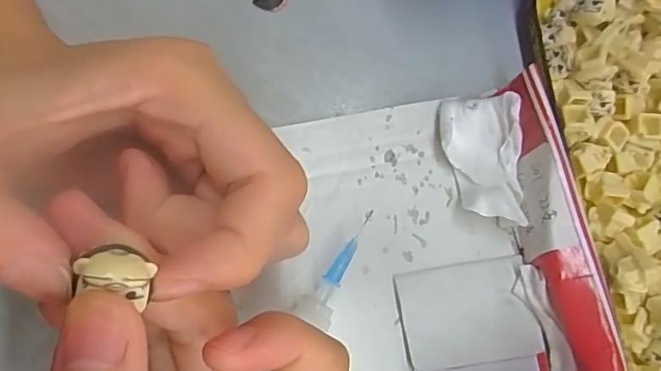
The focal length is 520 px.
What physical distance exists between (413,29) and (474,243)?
10.0cm

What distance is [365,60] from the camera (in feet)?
0.750

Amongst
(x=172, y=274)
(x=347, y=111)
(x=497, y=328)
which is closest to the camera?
(x=172, y=274)

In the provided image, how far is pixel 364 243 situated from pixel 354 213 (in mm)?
13

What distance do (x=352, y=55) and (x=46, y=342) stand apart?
0.565 ft

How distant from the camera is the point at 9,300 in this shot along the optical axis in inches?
7.83

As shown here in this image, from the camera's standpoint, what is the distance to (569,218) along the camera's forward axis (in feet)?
0.613

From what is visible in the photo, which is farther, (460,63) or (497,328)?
(460,63)

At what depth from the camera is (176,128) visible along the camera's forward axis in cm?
12.8

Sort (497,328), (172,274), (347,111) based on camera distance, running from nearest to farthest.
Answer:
(172,274), (497,328), (347,111)

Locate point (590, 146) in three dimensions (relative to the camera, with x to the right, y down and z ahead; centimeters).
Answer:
(10.4, -1.5, 20.6)

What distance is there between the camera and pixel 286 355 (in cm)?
12.9

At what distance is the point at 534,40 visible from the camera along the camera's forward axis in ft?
0.729

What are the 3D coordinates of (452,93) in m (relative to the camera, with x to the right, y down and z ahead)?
(0.053, -0.040, 0.224)

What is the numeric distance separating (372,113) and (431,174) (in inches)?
1.41

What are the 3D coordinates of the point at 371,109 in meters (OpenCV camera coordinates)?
(0.018, -0.032, 0.220)

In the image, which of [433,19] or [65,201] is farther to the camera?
[433,19]

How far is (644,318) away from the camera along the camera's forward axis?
0.629 ft

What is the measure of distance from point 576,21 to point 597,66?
28 mm

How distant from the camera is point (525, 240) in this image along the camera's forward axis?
8.00 inches

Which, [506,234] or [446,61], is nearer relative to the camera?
[506,234]

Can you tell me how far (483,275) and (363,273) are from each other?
1.85 inches

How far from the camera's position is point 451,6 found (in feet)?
0.782
